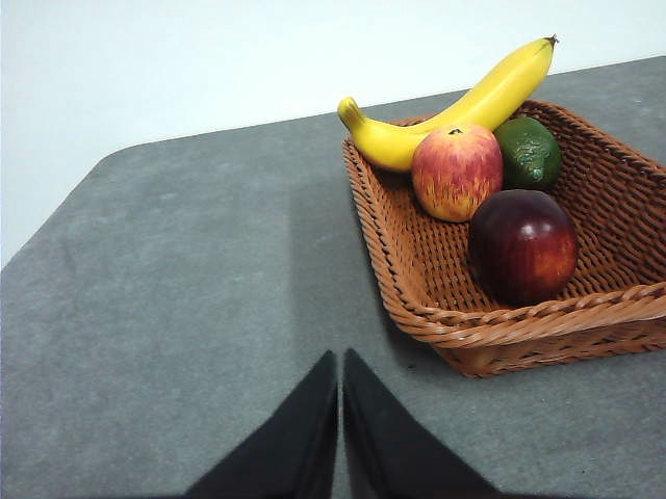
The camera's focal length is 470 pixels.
Prompt: Ignore everything else; how wide is the red-and-yellow apple?
Response: about 6.8 cm

Prompt: Between the dark maroon plum seen at (521,244) and the red-and-yellow apple seen at (457,172), what's the distance?
Response: about 9.8 cm

Prompt: What's the depth of the red-and-yellow apple in this frame?
Response: about 34.3 cm

Prompt: How far from the camera would you say the banana is?
Response: about 40.2 cm

Prompt: Determine whether the green fruit or the dark maroon plum is closer to the camera.
Response: the dark maroon plum

